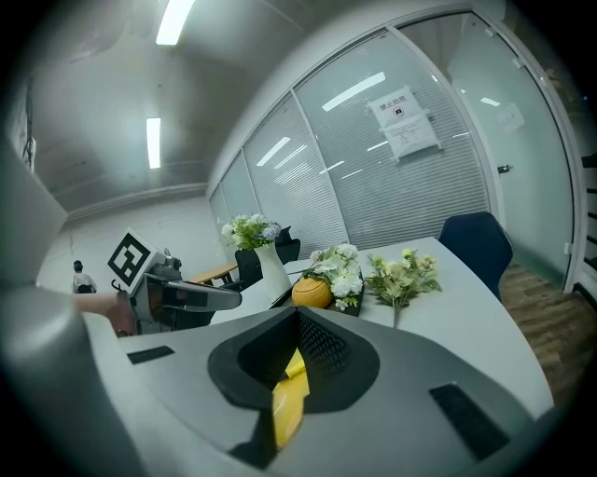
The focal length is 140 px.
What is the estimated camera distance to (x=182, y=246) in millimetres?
2952

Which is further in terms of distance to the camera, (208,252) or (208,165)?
(208,252)

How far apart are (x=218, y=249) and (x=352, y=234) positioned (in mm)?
3558

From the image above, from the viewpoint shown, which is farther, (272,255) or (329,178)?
(329,178)

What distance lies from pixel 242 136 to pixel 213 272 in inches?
81.98

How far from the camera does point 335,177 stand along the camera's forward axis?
1094 millimetres

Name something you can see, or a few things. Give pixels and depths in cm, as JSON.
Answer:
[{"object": "container", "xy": [312, 291], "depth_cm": 29.9}]

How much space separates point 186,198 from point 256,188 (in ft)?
9.382

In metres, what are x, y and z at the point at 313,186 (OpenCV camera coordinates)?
(0.138, -0.476, 1.254)

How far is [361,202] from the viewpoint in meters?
1.015

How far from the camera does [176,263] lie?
0.186m

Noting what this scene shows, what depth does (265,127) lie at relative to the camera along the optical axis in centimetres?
144.7

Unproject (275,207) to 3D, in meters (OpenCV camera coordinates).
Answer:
(-0.285, -0.378, 1.685)

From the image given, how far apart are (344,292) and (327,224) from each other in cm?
102.1

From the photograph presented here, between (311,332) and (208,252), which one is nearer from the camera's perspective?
(311,332)

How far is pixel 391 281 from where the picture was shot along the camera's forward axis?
12.04 inches

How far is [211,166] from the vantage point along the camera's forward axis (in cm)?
282.8

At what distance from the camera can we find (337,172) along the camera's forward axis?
1072mm
